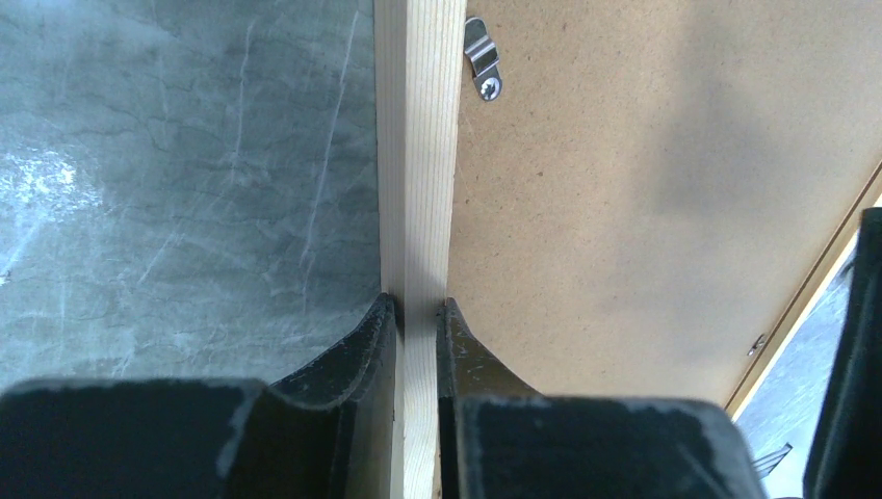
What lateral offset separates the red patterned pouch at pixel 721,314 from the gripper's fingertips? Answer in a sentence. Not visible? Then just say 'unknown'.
unknown

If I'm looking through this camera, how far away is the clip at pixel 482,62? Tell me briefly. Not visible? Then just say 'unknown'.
Roughly 11.8 cm from the viewpoint.

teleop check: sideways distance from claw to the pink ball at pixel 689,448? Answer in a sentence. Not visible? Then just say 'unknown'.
unknown

